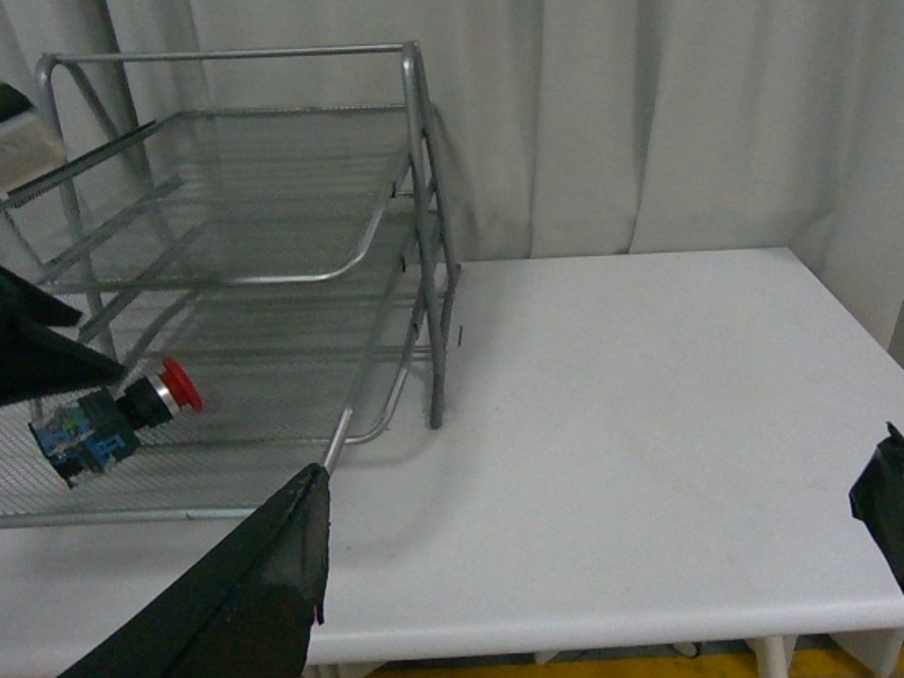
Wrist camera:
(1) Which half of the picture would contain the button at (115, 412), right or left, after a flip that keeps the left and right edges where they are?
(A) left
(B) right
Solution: (A) left
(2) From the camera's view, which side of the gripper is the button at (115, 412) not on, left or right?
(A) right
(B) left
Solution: (A) right
